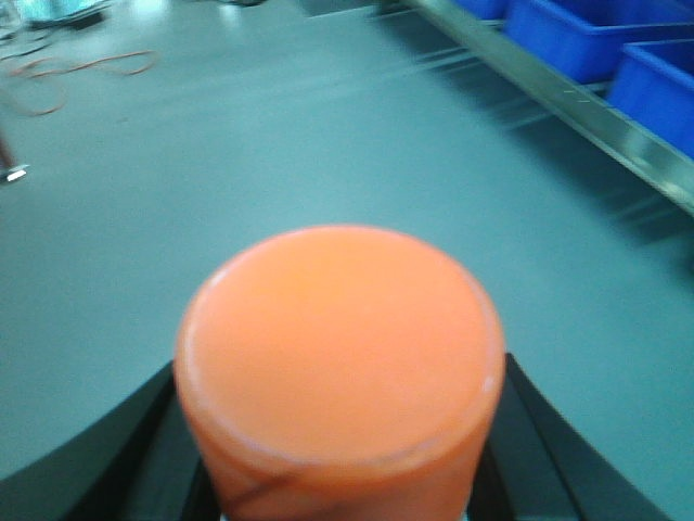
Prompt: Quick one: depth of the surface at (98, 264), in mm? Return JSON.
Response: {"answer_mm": 1469}

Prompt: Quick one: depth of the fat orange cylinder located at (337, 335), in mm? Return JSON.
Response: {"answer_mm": 81}

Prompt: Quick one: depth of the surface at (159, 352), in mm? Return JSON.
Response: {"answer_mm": 1287}

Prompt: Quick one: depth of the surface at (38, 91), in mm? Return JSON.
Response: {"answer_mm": 2044}

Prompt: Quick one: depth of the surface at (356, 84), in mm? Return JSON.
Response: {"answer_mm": 2123}

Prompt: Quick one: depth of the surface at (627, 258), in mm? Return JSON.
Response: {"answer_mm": 1525}

